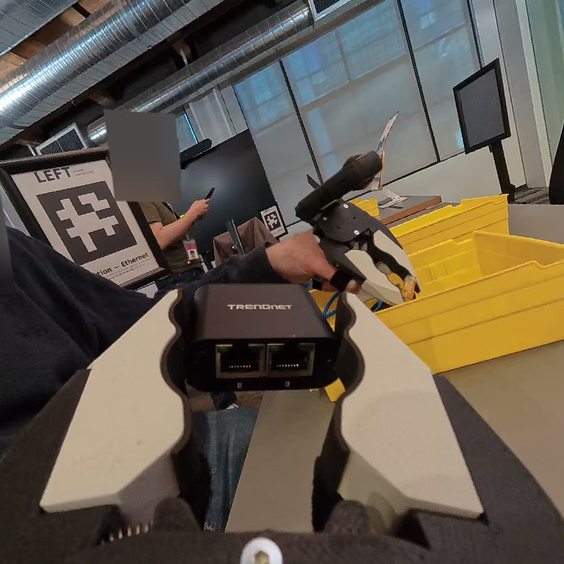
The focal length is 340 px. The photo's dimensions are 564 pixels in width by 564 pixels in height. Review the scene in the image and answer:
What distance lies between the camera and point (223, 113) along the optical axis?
192.75 inches

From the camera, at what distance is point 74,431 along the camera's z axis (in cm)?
6.6

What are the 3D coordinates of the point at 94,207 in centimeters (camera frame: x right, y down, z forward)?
(-41.3, -15.6, 75.1)

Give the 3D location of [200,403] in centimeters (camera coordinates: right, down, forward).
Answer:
(-26.3, 39.3, 103.3)

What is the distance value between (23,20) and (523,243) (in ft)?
11.35

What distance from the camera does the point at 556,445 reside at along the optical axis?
26.3 centimetres

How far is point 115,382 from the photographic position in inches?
3.17

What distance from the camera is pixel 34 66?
310.8 centimetres

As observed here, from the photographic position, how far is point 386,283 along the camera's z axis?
1.354 ft

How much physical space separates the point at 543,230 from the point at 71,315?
910mm

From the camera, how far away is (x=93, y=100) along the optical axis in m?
4.42

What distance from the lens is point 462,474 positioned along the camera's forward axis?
64mm

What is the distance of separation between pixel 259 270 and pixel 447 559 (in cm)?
45.4

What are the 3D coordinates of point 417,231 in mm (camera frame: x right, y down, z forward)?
(306, -105, 829)

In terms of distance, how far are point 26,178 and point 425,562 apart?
0.84 meters

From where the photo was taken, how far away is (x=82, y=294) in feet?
1.39

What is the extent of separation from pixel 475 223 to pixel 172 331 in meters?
0.87
